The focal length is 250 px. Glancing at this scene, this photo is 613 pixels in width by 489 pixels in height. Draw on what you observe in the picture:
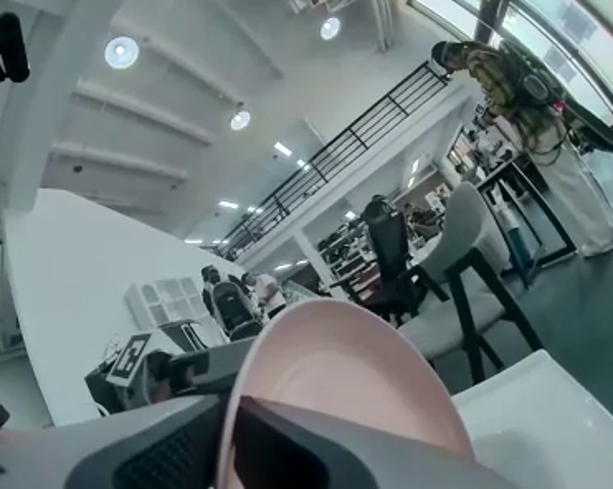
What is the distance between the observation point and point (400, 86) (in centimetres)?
540.7

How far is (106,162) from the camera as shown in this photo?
13.921 ft

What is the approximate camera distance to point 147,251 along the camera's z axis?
289.0 centimetres

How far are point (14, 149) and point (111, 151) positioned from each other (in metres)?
4.492

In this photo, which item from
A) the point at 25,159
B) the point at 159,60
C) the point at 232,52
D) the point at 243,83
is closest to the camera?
the point at 25,159

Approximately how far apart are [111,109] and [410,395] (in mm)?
5778

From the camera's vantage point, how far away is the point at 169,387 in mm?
169

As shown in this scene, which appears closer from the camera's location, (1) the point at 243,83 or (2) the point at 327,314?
(2) the point at 327,314

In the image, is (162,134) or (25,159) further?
(162,134)

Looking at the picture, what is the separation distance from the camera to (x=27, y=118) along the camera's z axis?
0.742 metres

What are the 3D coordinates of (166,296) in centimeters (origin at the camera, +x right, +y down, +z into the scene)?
(-162.6, 60.1, 255.2)

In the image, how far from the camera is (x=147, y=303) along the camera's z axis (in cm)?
225.1

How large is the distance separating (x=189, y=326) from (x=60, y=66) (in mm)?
1687

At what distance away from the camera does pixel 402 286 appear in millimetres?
1709

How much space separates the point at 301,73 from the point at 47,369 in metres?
6.842

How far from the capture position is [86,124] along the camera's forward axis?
3.398 m

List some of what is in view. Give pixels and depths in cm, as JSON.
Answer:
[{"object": "plate", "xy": [362, 369], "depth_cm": 16.7}]

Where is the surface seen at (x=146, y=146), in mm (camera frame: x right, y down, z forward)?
(-3545, -2417, 4831)
